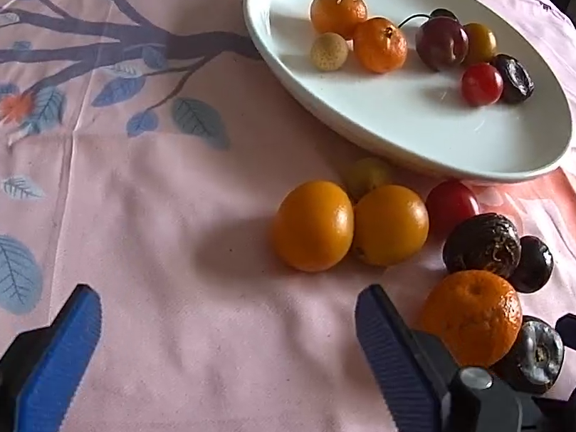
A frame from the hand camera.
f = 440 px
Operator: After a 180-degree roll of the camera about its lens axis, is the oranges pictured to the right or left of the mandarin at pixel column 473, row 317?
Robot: right
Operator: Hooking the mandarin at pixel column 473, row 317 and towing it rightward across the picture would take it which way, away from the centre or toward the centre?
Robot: away from the centre
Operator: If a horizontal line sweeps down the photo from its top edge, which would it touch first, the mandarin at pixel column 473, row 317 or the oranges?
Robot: the oranges
